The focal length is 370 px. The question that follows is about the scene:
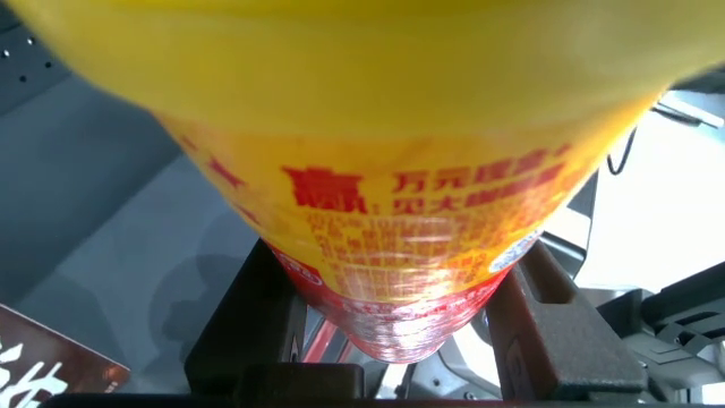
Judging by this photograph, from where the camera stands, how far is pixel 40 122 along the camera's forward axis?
0.32 metres

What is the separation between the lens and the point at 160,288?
0.26 m

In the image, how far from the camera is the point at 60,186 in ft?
0.95

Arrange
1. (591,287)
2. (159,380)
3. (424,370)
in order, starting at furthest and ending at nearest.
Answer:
(591,287) → (424,370) → (159,380)

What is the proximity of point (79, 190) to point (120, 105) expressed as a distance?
9.7 cm

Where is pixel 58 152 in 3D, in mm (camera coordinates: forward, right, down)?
(306, -253, -48)

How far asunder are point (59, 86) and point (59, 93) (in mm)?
10

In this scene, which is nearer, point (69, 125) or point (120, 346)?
point (120, 346)

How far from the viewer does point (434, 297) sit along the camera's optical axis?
71 millimetres

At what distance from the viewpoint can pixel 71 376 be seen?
17.8 cm

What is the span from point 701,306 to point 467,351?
18.9cm

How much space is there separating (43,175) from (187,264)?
0.472ft

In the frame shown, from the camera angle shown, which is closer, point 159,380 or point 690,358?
point 159,380

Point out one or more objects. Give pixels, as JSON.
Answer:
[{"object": "can", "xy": [397, 193]}]

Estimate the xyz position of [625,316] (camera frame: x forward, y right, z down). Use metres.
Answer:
(0.303, 0.215, 0.087)

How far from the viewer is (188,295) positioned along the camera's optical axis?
0.851 feet

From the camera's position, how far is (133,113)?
1.113 ft

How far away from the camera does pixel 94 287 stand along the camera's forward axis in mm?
253
